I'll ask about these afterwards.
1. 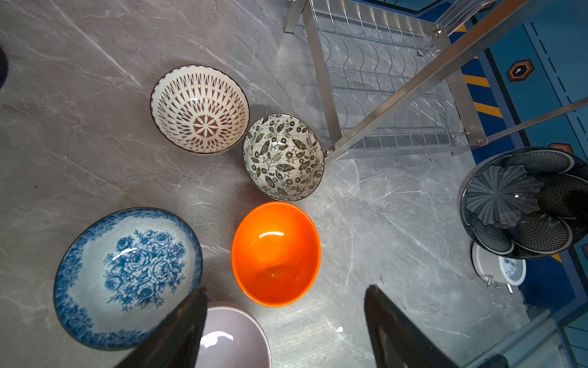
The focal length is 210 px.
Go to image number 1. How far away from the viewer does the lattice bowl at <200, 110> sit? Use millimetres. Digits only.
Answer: 295
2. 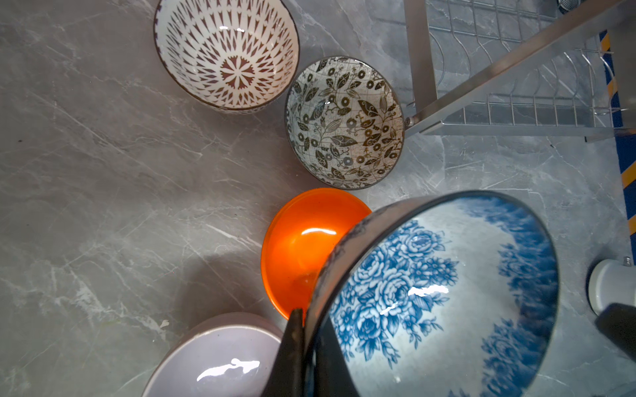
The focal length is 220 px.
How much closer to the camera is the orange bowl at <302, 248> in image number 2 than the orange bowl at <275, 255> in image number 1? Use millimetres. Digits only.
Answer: 59
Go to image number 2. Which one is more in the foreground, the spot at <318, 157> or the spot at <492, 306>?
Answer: spot at <492, 306>
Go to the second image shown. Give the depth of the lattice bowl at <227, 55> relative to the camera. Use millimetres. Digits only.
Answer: 223
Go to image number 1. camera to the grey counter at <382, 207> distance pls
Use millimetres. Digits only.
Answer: 385
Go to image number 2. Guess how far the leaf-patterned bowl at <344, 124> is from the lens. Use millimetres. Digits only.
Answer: 251
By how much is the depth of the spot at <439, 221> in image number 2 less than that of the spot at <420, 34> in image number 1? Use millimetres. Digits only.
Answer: 379
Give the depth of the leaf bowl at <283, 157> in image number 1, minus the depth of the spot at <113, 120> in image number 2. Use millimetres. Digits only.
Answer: 119
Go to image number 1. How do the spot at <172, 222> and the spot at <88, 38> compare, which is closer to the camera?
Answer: spot at <172, 222>
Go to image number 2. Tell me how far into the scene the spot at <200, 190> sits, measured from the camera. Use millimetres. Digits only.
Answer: 221
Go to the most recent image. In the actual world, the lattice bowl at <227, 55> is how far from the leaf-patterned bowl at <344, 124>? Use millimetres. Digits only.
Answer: 136
